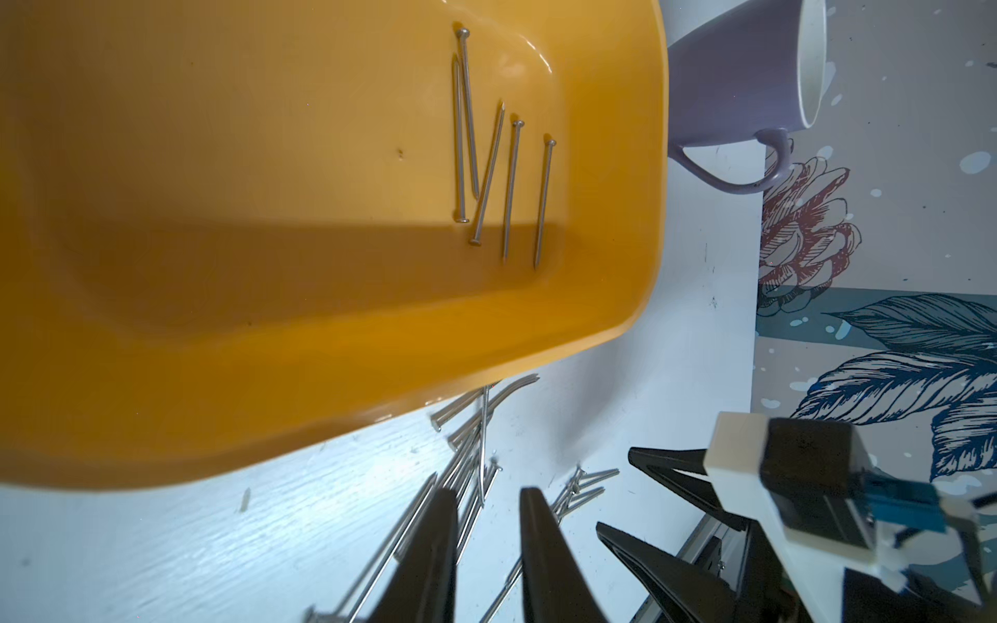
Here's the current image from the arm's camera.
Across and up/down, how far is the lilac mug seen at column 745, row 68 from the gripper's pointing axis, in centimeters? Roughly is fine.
16 centimeters to the right and 11 centimeters up
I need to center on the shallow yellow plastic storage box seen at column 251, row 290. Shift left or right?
left
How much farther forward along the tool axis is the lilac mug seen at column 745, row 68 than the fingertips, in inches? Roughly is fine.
about 8 inches
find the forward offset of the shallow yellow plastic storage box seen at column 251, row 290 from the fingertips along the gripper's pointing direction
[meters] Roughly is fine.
about 0.05 meters
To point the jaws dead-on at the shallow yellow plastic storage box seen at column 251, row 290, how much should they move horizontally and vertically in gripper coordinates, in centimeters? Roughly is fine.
9 centimeters to the left and 4 centimeters up
